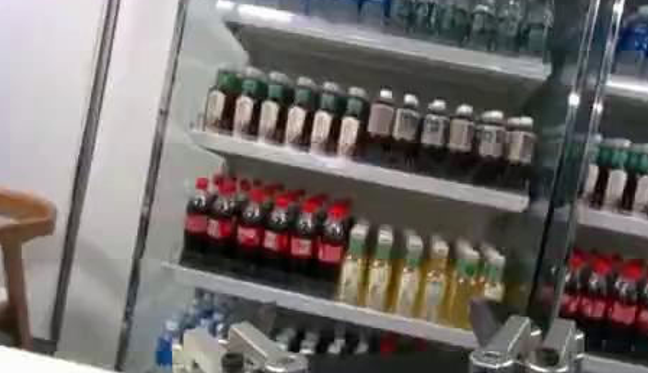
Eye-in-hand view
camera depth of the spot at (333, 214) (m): 1.25
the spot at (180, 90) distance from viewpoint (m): 1.21
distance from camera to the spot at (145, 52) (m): 1.93
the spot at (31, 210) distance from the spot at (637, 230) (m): 1.85
